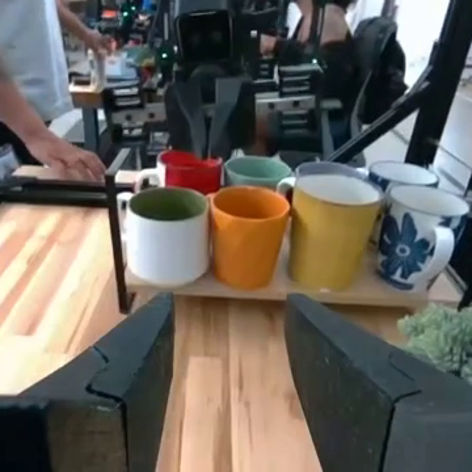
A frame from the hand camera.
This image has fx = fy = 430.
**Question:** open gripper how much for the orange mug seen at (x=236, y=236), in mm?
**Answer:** 78mm

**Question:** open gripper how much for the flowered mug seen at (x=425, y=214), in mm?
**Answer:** 81mm

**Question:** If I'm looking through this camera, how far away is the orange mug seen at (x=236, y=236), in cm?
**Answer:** 45.5cm

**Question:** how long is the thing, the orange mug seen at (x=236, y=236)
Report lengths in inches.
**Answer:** 4.8in

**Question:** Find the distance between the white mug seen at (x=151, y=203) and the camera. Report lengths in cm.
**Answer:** 51.8cm

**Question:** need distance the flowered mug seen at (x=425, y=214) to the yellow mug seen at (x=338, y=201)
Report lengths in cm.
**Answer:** 9.4cm

